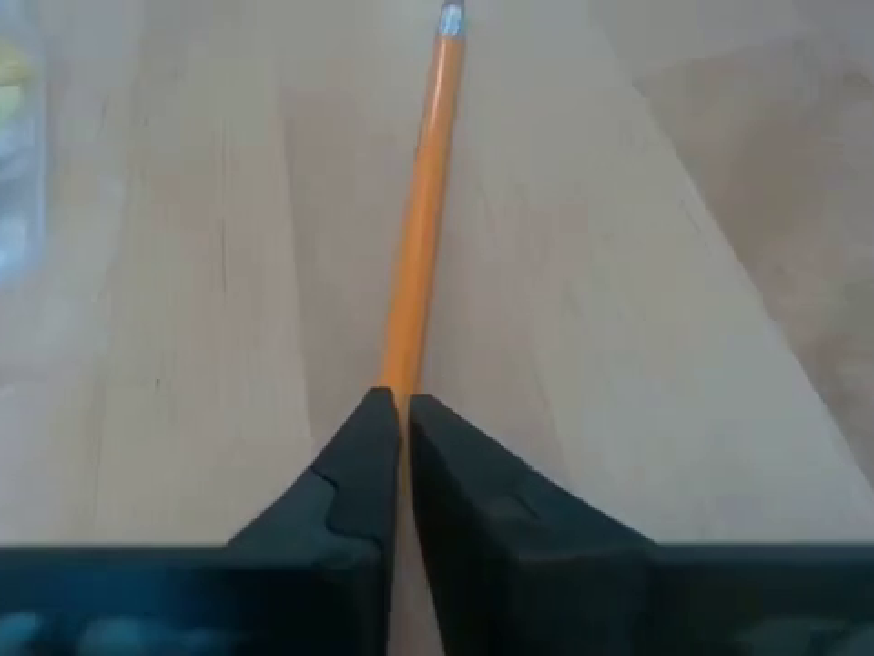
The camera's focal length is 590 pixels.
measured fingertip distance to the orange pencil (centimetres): 4.6
